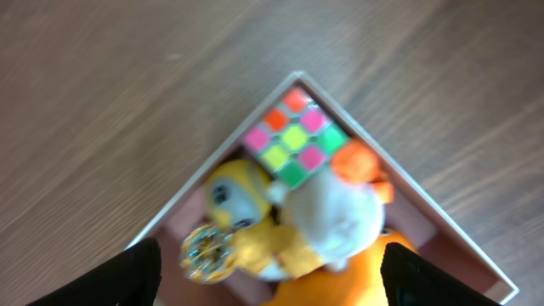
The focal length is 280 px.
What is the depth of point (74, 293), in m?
0.06
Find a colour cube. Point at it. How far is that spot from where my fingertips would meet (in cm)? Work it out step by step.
Where the fingertips would meet: pixel (270, 251), depth: about 9.5 cm
Colour cube: pixel (295, 139), depth: about 20.2 cm
Ahead = object depth - fingertip depth = 20.2 - 9.5 = 10.7 cm
Right of the fingertips: about 1.7 cm
Down from the fingertips: about -4.4 cm
Total distance = sqrt(ahead^2 + right^2 + down^2) = sqrt(10.7^2 + 1.7^2 + (-4.4)^2) = 11.7 cm
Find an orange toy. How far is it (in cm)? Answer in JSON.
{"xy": [350, 288], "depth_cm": 20.4}
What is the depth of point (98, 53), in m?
0.27
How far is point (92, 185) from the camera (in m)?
0.29
